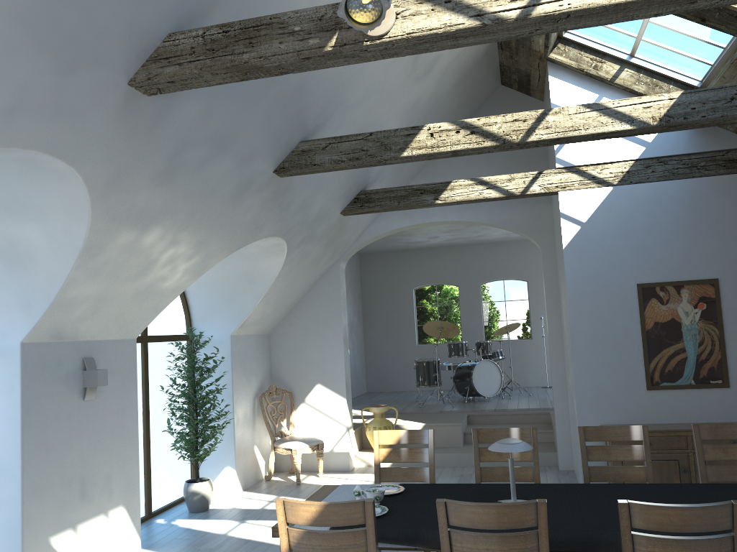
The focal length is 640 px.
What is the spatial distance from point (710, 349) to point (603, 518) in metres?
3.62

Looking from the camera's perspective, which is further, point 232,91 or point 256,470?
point 256,470

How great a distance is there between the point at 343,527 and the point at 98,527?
2614mm

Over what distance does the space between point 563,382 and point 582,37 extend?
3.88 metres

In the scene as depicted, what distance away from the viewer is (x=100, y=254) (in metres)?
4.25

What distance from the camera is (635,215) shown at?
20.9 feet

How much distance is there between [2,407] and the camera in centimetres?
431

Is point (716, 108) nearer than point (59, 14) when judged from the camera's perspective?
No

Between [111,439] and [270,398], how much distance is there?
3374mm

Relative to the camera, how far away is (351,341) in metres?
12.6

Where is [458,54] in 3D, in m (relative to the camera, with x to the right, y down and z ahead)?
(0.88, -2.19, 6.30)

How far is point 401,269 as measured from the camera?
44.2 feet

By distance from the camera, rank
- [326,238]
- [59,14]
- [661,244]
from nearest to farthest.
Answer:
[59,14] < [661,244] < [326,238]

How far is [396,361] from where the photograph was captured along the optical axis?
1335 centimetres

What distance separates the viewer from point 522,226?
788cm

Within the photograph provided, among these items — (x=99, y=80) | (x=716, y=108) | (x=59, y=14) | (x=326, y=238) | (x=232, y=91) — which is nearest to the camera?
(x=59, y=14)

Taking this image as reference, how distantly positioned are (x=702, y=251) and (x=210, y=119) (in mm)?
4835

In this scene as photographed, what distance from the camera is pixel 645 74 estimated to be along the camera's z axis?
20.9 ft

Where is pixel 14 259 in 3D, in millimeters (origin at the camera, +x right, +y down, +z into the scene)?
(-2328, -106, 4193)

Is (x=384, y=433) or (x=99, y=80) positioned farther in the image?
(x=384, y=433)

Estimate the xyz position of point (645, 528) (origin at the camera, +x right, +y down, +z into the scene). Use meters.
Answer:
(1.12, 1.02, 2.57)

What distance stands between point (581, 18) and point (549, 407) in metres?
7.39

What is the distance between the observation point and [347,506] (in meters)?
2.84
